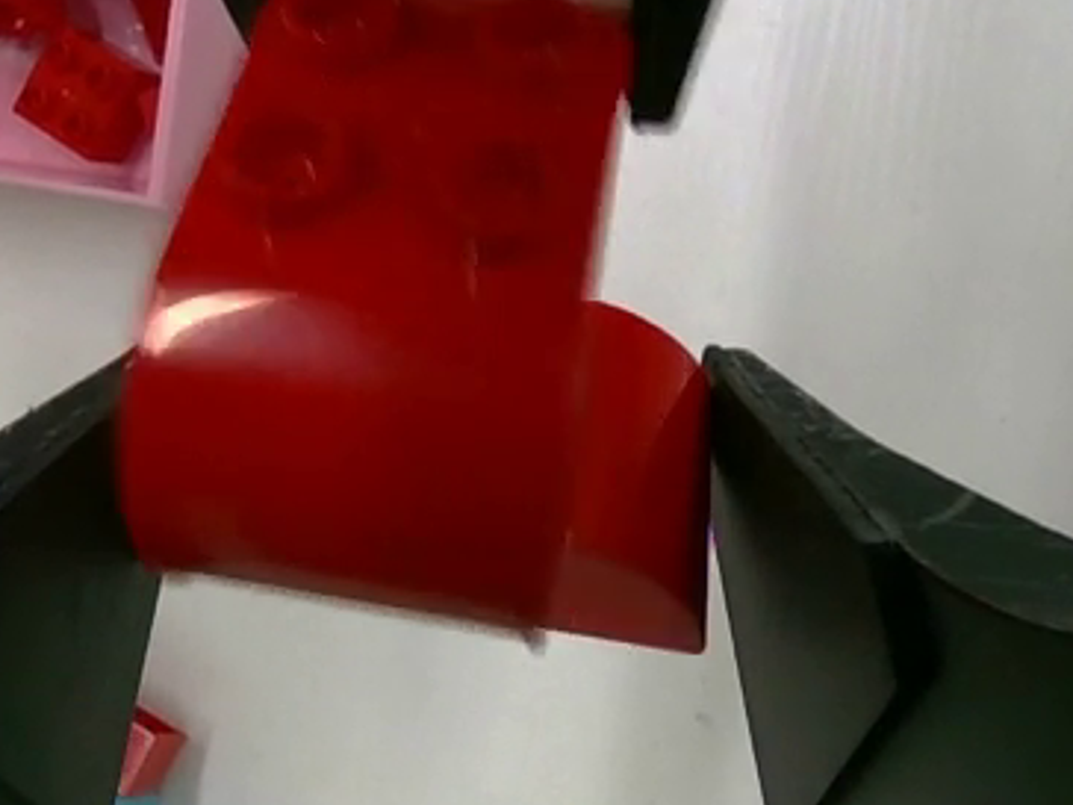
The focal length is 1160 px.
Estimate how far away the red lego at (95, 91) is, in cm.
34.9
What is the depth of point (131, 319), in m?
0.368
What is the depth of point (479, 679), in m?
0.342
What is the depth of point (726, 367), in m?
0.137
